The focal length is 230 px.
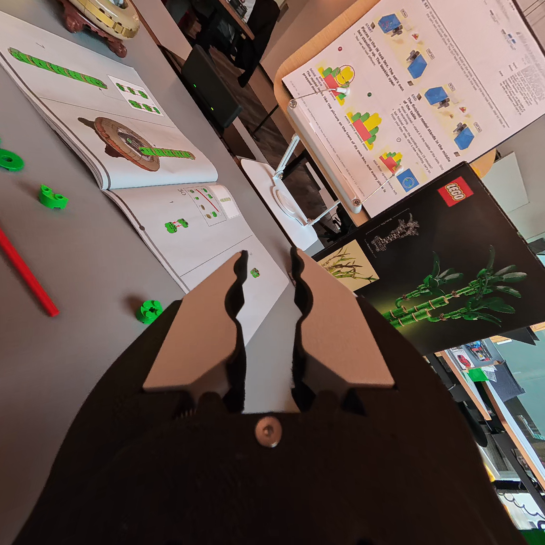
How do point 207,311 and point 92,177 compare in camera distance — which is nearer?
point 207,311

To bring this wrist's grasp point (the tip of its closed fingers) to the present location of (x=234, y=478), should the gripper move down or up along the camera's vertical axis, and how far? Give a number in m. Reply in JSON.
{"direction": "down", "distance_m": 0.052}

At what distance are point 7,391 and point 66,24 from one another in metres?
0.387

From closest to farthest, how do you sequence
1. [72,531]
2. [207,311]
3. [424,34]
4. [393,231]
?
[72,531], [207,311], [393,231], [424,34]

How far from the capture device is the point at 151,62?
15.09 inches

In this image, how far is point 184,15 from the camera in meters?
2.417

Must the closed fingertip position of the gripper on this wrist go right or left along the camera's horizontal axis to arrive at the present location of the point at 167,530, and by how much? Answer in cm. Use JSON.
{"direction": "left", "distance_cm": 1.6}

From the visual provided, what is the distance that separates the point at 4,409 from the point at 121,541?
0.126m

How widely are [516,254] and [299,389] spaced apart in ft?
0.908

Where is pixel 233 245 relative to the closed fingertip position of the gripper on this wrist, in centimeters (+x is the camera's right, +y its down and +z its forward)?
(-5.1, -2.3, 15.2)

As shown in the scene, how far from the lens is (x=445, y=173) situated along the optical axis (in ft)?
0.872

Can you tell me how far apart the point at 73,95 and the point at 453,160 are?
0.499 metres

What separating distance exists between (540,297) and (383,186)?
0.238 m

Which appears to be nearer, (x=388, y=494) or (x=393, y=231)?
(x=388, y=494)

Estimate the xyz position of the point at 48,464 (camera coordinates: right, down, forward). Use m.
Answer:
(-0.108, 0.092, 0.110)

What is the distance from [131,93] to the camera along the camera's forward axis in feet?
0.983

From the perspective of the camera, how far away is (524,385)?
366.7 centimetres

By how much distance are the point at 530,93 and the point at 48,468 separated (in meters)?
0.660

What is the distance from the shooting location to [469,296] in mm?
269

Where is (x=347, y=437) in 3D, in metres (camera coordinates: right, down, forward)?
(0.016, 0.035, 0.049)

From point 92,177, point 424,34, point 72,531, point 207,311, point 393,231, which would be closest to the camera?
point 72,531

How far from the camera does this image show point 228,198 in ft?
1.123

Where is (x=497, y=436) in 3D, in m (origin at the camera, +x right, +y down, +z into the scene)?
(1.625, 1.183, 1.650)

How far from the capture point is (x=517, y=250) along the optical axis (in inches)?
9.61

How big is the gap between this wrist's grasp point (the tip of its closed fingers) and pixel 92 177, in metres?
0.178

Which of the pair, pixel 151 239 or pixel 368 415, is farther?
pixel 151 239

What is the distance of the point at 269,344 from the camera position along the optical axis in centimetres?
26.6
